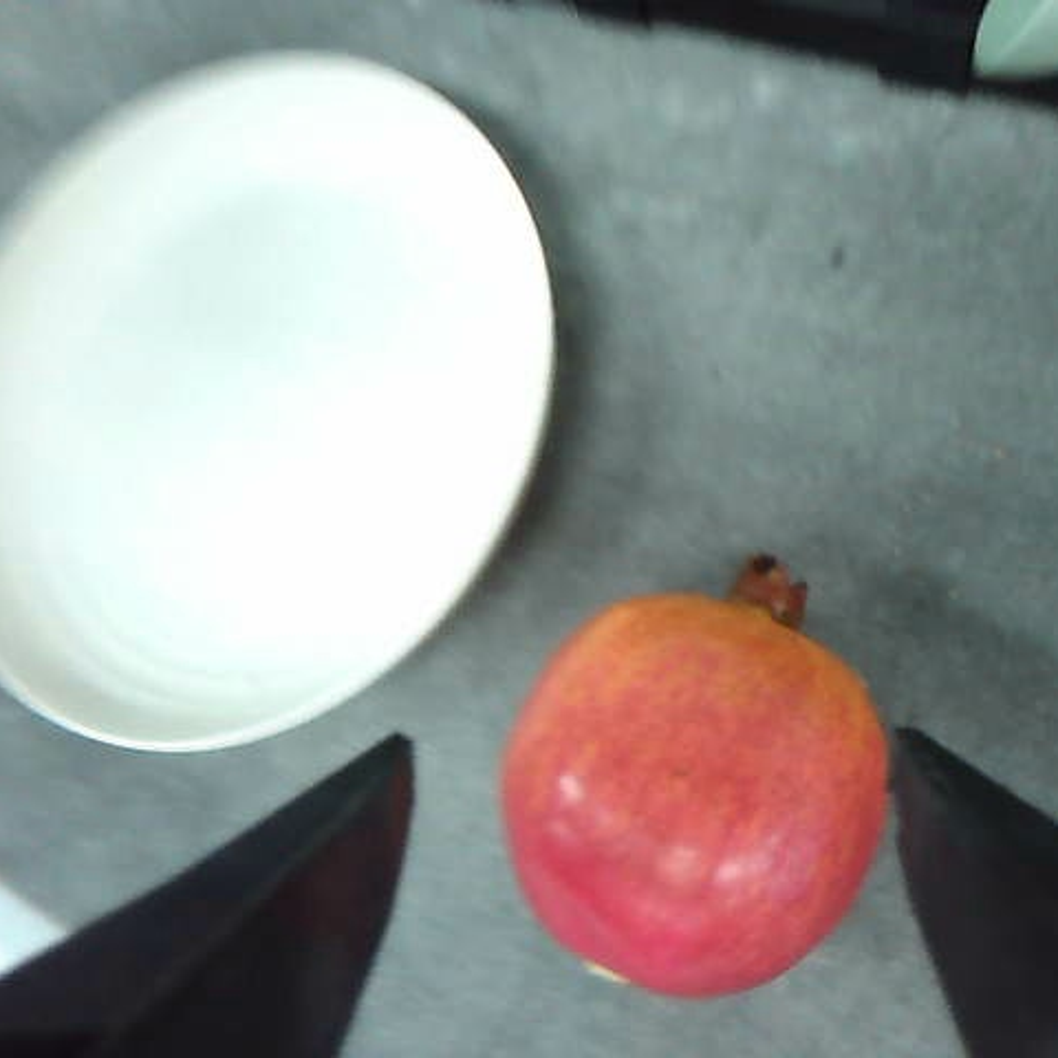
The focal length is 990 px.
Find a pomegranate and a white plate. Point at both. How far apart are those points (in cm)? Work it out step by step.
Pomegranate: at (697, 790), depth: about 16.8 cm
White plate: at (236, 397), depth: about 29.9 cm
Difference across the image: about 15.5 cm
Depth difference = 29.9 - 16.8 = 13.1 cm
Distance = sqrt(difference across the image^2 + depth difference^2) = sqrt(15.5^2 + 13.1^2) = 20.3 cm
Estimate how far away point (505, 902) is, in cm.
24.7
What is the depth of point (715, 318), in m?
0.262
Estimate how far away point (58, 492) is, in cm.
30.8
